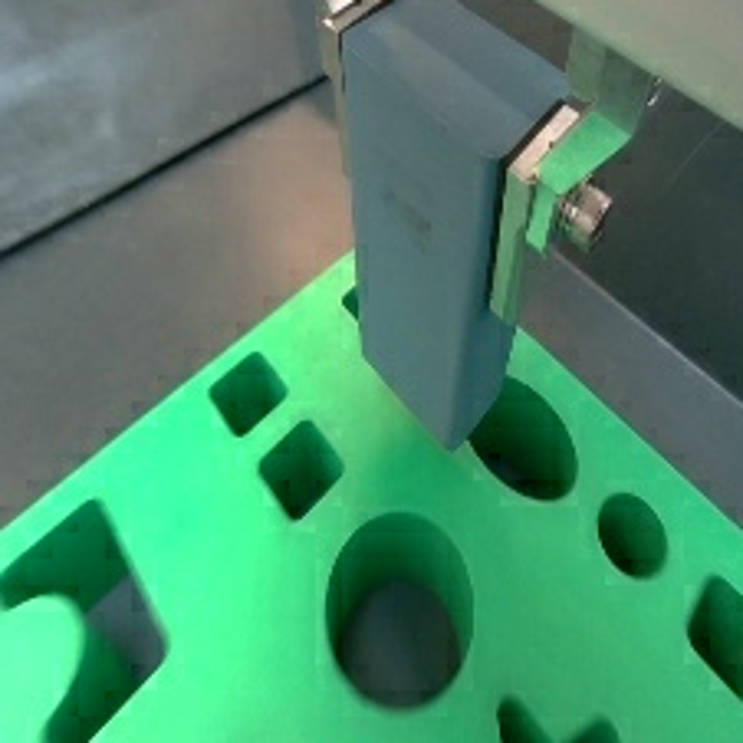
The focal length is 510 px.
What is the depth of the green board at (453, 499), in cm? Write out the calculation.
Actual span ≈ 26.0 cm
Edges: (41, 499), (705, 499)
Apparent span = 705 - 41 = 664 px
Depth = focal length × actual span / apparent span = 510 × 26.0 / 664 = 20.0 cm
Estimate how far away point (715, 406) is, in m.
0.288
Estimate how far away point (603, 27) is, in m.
0.071
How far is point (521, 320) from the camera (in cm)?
31.7
